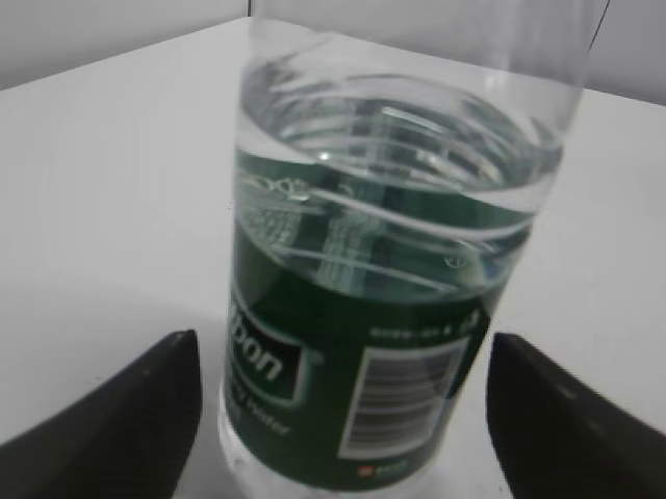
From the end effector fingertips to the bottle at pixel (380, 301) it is 4.1 cm.
